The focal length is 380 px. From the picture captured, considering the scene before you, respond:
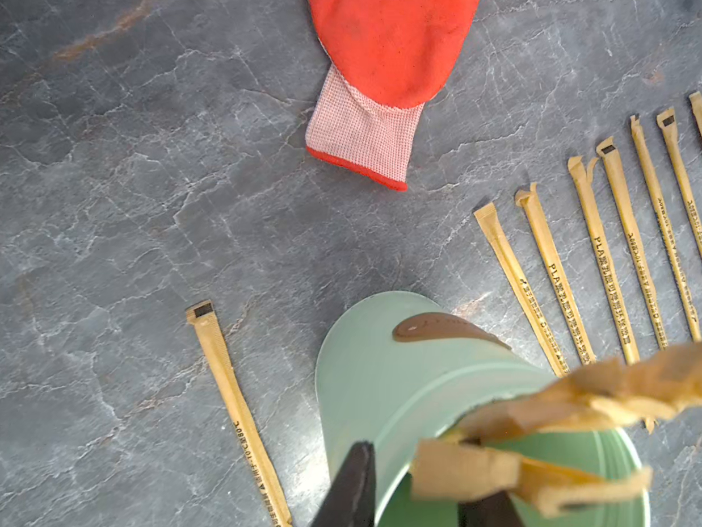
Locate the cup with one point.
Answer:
(391, 383)

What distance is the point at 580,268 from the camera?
0.281 meters

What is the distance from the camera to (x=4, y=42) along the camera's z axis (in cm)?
21.9

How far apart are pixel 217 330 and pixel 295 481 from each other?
4.23 inches

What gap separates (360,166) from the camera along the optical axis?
233mm

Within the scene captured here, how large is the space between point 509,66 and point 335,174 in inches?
5.78

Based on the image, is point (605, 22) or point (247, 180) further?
point (605, 22)

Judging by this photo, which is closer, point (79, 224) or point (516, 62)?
point (79, 224)

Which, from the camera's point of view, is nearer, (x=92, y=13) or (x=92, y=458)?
(x=92, y=13)

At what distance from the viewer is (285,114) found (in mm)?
240

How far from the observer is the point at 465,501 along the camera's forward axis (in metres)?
0.076

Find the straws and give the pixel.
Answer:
(626,388)

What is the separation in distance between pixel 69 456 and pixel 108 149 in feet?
0.530

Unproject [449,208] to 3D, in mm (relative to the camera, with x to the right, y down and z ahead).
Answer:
(71, -37, 261)

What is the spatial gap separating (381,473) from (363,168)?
0.545ft

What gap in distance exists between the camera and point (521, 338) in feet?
0.914

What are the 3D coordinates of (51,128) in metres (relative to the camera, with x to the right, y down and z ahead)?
(-0.155, -0.068, 0.226)

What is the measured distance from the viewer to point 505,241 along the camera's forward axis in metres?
0.264

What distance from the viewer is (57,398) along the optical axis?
9.45 inches
